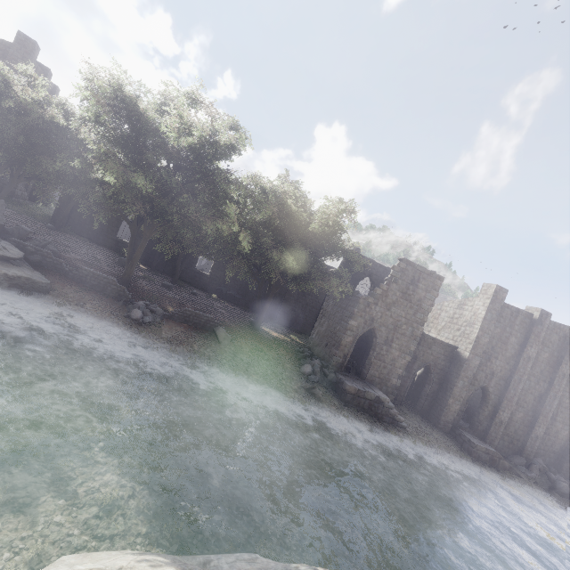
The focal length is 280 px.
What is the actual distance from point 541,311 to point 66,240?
38.6 meters

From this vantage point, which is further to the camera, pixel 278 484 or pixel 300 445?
pixel 300 445

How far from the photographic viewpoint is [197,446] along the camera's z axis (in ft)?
31.7

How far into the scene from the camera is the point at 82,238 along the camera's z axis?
2505 centimetres

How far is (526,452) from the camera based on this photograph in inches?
988

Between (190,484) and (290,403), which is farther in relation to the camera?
(290,403)

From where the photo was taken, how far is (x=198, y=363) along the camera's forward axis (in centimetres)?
1421

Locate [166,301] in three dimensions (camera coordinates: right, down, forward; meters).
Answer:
(-7.67, 1.07, 18.53)

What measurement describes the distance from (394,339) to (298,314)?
14.5 metres

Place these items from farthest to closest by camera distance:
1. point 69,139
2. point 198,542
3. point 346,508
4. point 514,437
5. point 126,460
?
point 514,437 > point 69,139 > point 346,508 > point 126,460 > point 198,542

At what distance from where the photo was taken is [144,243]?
1714cm

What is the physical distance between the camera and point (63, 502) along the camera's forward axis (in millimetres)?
6340

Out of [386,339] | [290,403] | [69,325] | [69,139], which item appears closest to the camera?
[69,325]

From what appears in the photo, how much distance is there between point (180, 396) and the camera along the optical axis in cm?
1159

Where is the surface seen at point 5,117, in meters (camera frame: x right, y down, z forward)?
(-14.30, -8.60, 14.60)

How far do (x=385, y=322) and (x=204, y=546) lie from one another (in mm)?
17783

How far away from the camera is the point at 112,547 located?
5945 millimetres

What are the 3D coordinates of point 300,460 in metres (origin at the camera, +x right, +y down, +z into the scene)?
(0.63, 7.10, 11.55)

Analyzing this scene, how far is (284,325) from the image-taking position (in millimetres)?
32656

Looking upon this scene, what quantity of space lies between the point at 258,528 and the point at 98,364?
8110 mm

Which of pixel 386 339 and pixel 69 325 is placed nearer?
pixel 69 325

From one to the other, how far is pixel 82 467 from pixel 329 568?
712cm

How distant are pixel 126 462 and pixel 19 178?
60.8 ft
